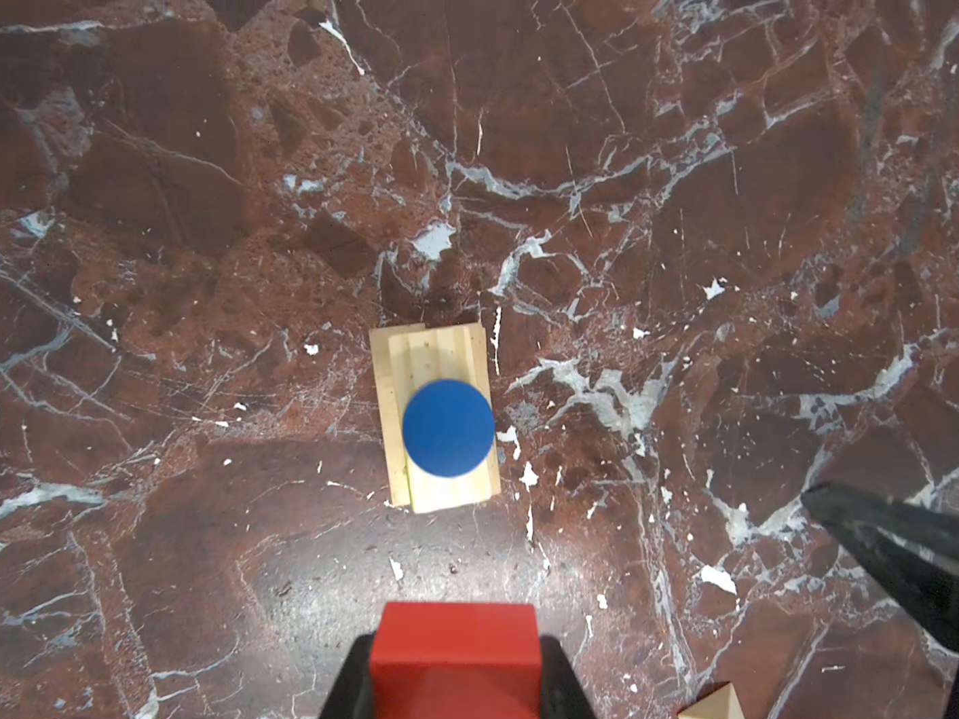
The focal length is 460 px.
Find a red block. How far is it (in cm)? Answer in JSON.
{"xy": [454, 654], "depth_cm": 8.2}
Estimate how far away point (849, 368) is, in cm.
27.6
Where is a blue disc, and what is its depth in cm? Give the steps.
Location: (449, 428)
Endpoints: (448, 379), (448, 476)
Size in the image = 476 − 379 = 97 px
Actual size ≈ 2.9 cm
Distance = focal length × actual size / size in the image = 460 × 2.9 / 97 = 13.8 cm
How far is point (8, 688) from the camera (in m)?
0.21
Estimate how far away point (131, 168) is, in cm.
20.3
